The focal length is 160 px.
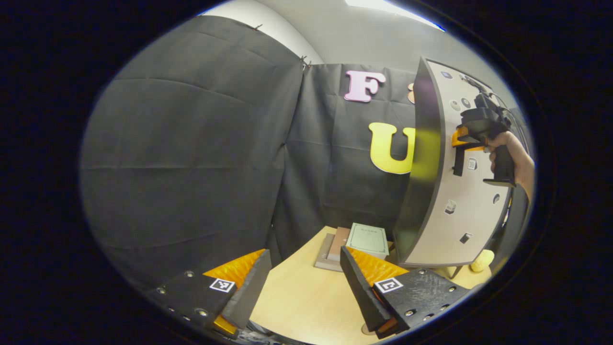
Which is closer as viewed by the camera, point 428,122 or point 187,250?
point 428,122

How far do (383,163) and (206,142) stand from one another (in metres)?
0.909

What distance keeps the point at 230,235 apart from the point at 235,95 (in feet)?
2.756

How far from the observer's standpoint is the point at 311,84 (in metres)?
0.959

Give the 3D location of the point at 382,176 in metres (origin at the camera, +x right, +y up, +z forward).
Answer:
(0.432, -0.008, 0.779)

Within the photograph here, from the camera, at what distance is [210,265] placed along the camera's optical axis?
581 millimetres

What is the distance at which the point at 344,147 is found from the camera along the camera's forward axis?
0.870m

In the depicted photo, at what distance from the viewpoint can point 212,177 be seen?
61.4 centimetres

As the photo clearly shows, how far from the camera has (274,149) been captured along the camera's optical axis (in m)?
0.883

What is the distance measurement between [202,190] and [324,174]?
679mm

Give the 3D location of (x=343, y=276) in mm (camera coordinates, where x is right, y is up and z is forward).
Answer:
(146, -438, 444)

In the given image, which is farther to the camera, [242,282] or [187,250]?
[187,250]

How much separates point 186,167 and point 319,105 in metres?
0.892

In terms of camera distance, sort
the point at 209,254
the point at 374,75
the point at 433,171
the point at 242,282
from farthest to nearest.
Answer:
the point at 374,75 → the point at 209,254 → the point at 433,171 → the point at 242,282

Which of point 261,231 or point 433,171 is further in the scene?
point 261,231

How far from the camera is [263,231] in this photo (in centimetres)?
87.0

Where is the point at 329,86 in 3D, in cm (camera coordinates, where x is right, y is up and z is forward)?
(17.2, 71.9, 91.6)

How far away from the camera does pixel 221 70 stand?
51.7 centimetres

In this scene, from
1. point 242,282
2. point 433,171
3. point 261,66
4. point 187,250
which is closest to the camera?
point 242,282

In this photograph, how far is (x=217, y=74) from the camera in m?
0.508

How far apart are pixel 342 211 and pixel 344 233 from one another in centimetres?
21.5

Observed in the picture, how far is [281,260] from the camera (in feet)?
3.366

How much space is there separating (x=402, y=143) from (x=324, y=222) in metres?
0.733
